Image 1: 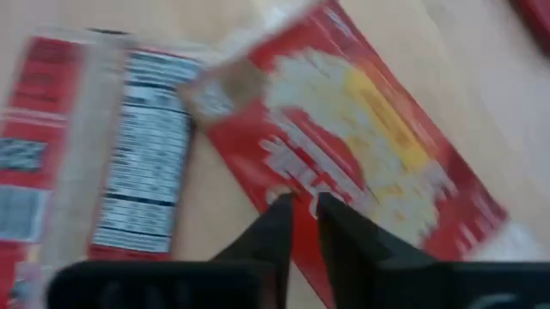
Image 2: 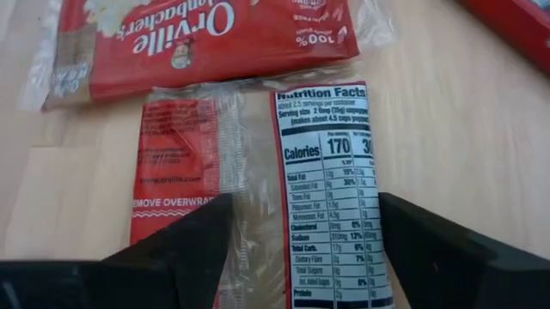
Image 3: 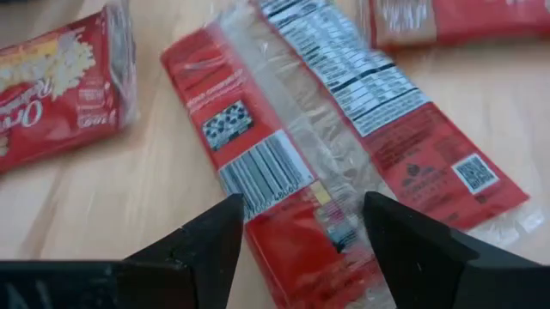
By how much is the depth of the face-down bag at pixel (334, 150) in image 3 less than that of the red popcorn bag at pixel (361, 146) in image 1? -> 2.9 cm
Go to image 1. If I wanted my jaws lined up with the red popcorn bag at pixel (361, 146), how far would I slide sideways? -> Right: 3.4 cm
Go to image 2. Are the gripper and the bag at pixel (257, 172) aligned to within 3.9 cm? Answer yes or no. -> Yes
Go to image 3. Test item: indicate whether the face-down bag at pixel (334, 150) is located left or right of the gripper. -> Right
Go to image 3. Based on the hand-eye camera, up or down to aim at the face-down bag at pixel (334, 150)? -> Up
